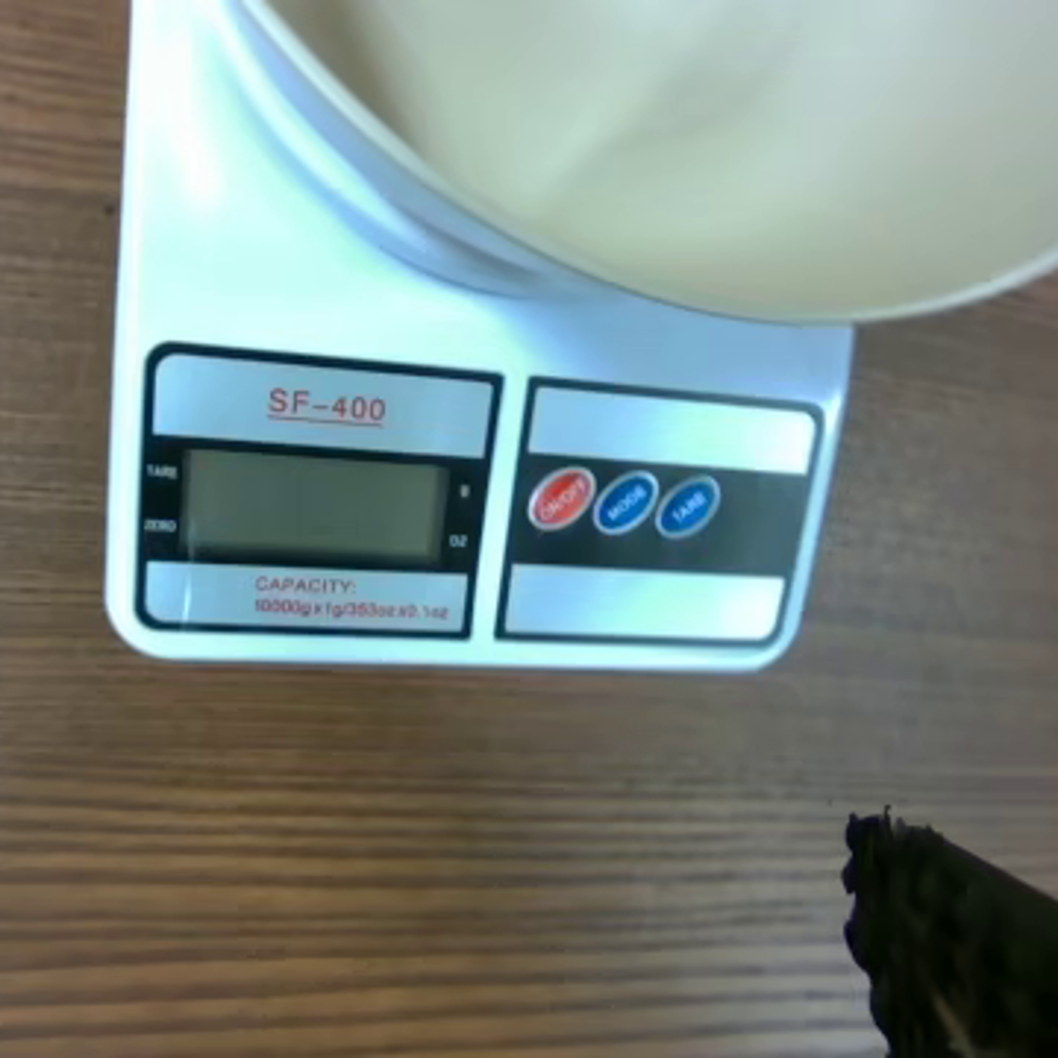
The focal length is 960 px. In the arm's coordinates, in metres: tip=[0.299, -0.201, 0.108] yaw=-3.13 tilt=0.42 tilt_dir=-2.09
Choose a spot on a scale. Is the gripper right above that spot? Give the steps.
Scale: pixel (474, 459)
Where the gripper would land: (315, 649)
Gap right in the image ≈ 0.031 m
Gap up in the image ≈ 0.039 m
Image right, in the arm's axes = (cos(yaw), sin(yaw)) = (cos(-3.13), sin(-3.13)) = (-1.000, -0.012)
Image up, in the arm's axes = (-sin(yaw), cos(yaw)) = (0.012, -1.000)
Move = gap right × image right + gap up × image up = 0.031 × (-1.000, -0.012) + 0.039 × (0.012, -1.000) = (-0.031, -0.039) m
Target = tip + move = (0.299, -0.201) + (-0.031, -0.039) = (0.268, -0.240) m
Length of the move = √((-0.031)² + (-0.039)²) = 0.050 m
Lined up (within 0.02 m)? 0.050 ≥ 0.02, so no
